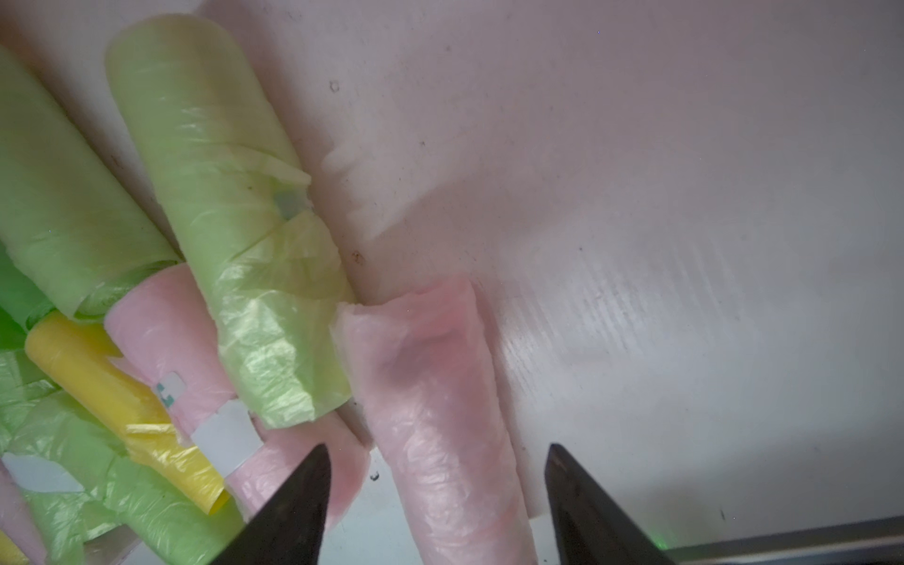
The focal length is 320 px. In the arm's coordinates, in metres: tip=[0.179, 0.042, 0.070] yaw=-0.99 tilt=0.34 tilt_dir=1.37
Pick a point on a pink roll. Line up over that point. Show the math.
Pink roll: at (431, 382)
Going straight down, the gripper lands at: (454, 413)
Gap right in the picture ≈ -0.010 m
Gap up in the picture ≈ 0.011 m
Picture right, in the arm's axes = (cos(yaw), sin(yaw)) = (cos(-0.99), sin(-0.99)) = (0.549, -0.836)
Picture up, in the arm's axes = (-sin(yaw), cos(yaw)) = (0.836, 0.549)
Move = gap right × picture right + gap up × picture up = -0.010 × (0.549, -0.836) + 0.011 × (0.836, 0.549) = (0.004, 0.014) m
Goal = tip + move = (0.179, 0.042) + (0.004, 0.014) = (0.183, 0.056) m
Length of the move = √(0.004² + 0.014²) = 0.015 m
Lined up before moving (within 0.02 m)? 0.015 < 0.02, so yes
